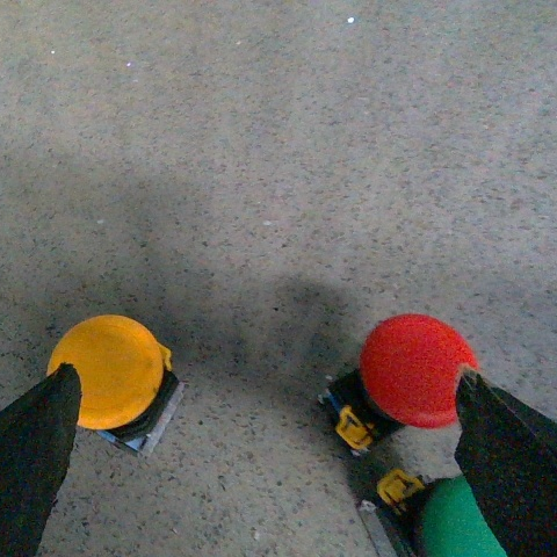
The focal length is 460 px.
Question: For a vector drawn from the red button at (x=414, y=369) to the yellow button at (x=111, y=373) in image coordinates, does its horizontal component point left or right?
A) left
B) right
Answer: A)

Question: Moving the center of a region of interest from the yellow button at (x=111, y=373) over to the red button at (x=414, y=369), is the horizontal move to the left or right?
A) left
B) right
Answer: B)

